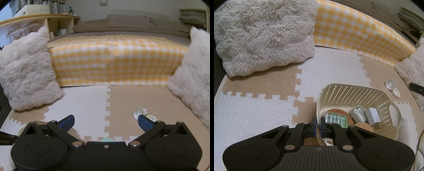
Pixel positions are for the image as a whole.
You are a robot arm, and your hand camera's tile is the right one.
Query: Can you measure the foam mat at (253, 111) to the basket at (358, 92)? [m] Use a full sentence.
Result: The direct distance between the foam mat at (253, 111) and the basket at (358, 92) works out to 0.285 m.
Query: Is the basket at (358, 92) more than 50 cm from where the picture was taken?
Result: No
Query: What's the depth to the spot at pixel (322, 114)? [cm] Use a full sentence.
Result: The camera is separated from the spot at pixel (322, 114) by 24.5 cm.
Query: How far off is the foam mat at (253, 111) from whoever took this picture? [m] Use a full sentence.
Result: Measured from the camera, the foam mat at (253, 111) is 0.227 m away.
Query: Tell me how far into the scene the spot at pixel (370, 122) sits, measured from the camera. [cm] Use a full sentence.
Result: The camera sees the spot at pixel (370, 122) at a depth of 23.0 cm.
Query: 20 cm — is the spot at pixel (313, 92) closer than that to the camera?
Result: No
